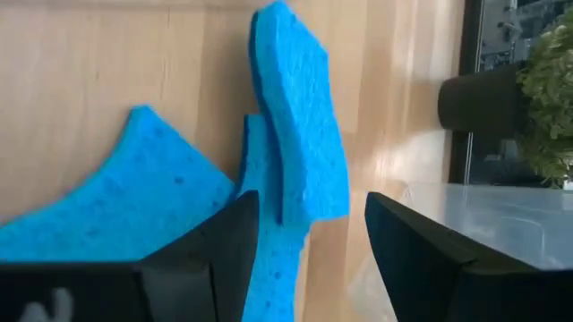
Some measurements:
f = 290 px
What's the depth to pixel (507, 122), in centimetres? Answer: Looking through the camera, pixel (507, 122) is about 28 centimetres away.
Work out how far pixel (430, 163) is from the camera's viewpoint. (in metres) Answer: From where the picture was taken, pixel (430, 163) is about 0.35 metres away.
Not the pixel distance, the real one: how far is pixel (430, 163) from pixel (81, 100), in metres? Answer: In the real scene, pixel (430, 163) and pixel (81, 100) are separated by 0.35 metres, point to point.
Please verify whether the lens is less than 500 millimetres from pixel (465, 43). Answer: Yes
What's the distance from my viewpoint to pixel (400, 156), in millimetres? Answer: Pixel (400, 156) appears at a camera distance of 298 millimetres.
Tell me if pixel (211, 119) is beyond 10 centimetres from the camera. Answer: Yes
